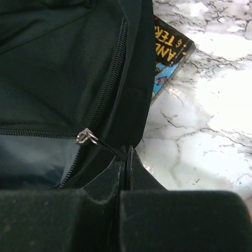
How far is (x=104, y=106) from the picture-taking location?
0.17 m

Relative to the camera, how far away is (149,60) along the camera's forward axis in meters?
0.21

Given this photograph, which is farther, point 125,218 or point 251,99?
point 251,99

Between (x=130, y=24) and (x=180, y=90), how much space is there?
0.10 m

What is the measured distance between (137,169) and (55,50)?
204 millimetres

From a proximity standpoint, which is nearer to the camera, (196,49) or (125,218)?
(125,218)

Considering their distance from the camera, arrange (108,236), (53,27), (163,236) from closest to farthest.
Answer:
(163,236) < (108,236) < (53,27)

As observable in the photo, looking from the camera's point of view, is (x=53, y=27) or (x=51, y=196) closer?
(x=51, y=196)

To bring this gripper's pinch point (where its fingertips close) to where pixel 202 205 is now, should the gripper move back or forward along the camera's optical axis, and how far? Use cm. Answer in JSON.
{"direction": "back", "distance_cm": 11.8}

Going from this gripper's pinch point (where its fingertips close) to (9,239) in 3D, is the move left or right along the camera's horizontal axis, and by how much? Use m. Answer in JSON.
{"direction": "left", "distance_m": 0.019}

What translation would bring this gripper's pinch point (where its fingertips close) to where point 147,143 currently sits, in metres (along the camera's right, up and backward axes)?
(0.024, 0.000, -0.099)

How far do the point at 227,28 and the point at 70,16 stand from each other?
0.602ft

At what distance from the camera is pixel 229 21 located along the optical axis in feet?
0.71

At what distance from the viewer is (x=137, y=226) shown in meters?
0.03

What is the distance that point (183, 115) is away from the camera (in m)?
0.23

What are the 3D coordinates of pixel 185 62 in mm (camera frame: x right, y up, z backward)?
(68, 73, -233)

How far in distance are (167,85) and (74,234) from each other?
222 mm

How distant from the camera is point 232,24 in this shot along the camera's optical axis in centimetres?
21.6

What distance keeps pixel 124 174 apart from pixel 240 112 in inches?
6.87

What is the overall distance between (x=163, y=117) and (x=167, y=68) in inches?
2.24

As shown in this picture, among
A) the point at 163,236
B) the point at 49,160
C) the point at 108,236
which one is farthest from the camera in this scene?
the point at 49,160

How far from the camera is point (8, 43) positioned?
0.864 ft

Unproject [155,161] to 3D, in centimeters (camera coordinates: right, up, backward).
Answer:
(3.5, -4.3, -24.5)

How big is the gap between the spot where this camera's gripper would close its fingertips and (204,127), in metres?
0.12

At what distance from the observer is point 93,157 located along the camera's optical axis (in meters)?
0.16

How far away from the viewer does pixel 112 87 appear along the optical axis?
0.571 ft

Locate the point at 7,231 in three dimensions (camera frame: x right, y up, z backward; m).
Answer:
(-0.018, -0.016, -0.031)
